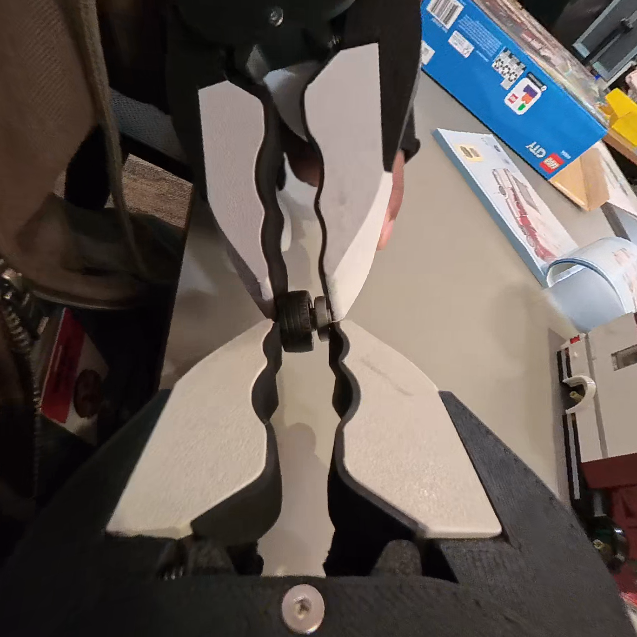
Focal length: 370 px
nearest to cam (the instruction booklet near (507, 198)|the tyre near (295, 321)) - The tyre.
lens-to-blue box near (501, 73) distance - 19 inches.
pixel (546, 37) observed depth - 22 inches.
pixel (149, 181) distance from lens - 43 inches.
